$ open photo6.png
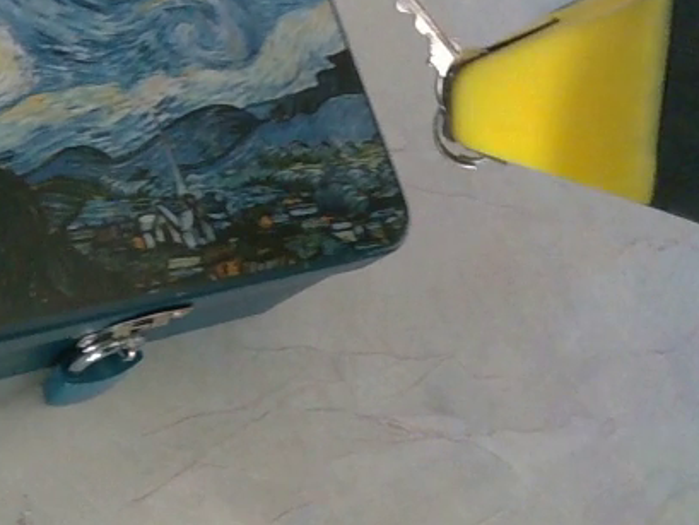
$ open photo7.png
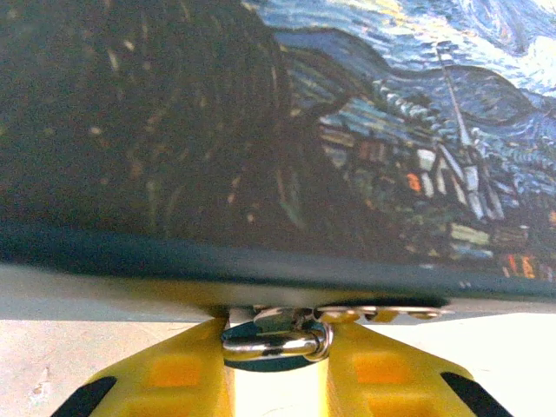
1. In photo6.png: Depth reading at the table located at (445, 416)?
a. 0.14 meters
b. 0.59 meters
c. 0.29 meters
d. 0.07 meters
c
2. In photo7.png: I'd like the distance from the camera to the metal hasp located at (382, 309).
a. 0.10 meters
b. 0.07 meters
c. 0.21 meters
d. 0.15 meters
b
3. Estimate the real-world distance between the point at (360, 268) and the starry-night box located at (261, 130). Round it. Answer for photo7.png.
0.03 meters.
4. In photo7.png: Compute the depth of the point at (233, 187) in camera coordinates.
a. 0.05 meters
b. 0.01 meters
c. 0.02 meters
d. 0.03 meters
a
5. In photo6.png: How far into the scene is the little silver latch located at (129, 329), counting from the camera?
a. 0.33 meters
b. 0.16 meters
b
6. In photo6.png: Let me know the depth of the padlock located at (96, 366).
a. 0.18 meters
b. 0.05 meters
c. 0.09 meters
a
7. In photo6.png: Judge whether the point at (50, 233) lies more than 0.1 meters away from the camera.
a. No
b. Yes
b
